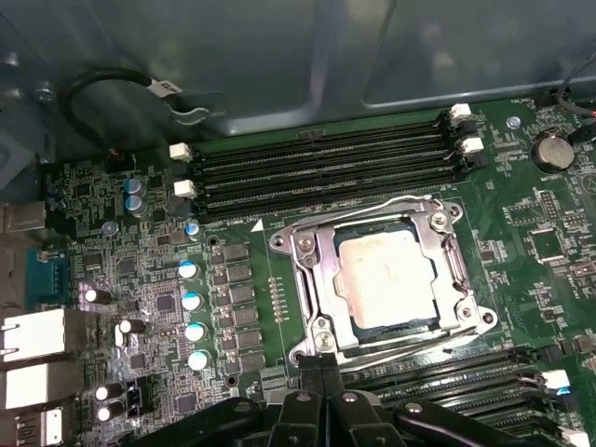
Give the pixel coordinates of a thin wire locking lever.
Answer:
[410,350]

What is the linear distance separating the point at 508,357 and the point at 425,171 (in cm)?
10.0

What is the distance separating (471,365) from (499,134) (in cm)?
12.9

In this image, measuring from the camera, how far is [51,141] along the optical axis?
0.155 m

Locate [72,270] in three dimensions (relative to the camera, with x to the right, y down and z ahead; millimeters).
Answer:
(-108, 21, 177)

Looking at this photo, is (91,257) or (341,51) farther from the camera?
(91,257)

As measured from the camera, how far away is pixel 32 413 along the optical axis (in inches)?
5.72

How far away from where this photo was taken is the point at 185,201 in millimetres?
171

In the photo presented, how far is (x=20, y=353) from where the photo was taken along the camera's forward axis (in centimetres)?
13.9

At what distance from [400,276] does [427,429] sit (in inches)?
3.36

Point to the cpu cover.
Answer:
[312, 266]

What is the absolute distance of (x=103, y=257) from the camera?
0.180 m

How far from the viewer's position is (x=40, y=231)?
161 mm

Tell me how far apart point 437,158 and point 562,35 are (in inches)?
3.10

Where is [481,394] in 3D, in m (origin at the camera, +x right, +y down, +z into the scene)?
(0.085, 0.077, 0.168)

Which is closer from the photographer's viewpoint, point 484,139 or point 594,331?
point 594,331

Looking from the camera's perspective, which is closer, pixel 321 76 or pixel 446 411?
pixel 446 411

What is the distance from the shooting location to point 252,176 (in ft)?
0.635

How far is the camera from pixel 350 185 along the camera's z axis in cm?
19.4
